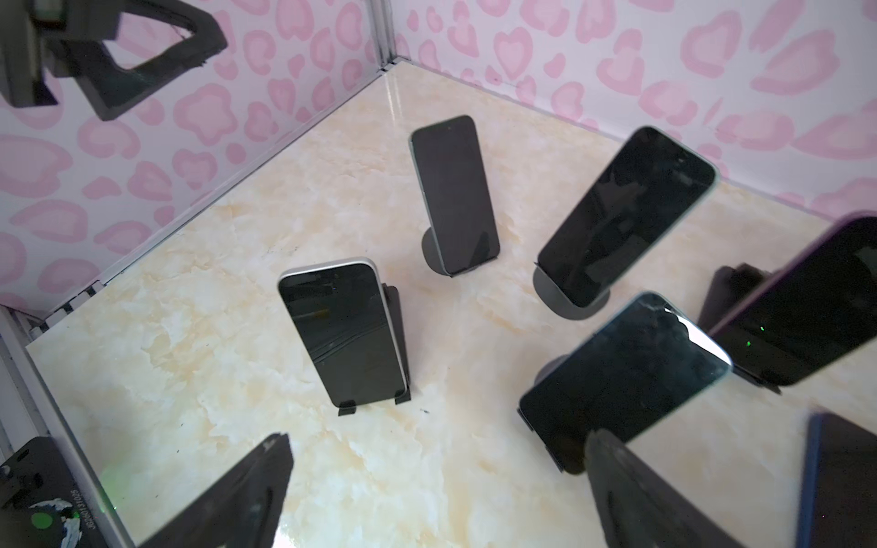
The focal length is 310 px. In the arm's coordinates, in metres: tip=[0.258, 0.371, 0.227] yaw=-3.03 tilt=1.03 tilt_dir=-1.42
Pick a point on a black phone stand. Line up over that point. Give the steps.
Black phone stand: at (403, 396)
Where the gripper would land: (449, 470)
Offset right in the picture ≈ -0.043 m
Offset up in the picture ≈ 0.057 m
Picture right, in the arm's axes = (cos(yaw), sin(yaw)) = (cos(-3.03), sin(-3.03)) = (-0.994, -0.111)
Picture up, in the arm's axes = (-sin(yaw), cos(yaw)) = (0.111, -0.994)
Move = offset right · picture right + offset up · picture up = -0.043 · (-0.994, -0.111) + 0.057 · (0.111, -0.994) = (0.049, -0.052) m
Target = tip + move = (0.258, 0.371) + (0.049, -0.052) = (0.307, 0.319) m
Distance to move = √(0.049² + (-0.052)²) = 0.071 m
Lined up before the move (within 0.02 m)? 0.071 ≥ 0.02, so no
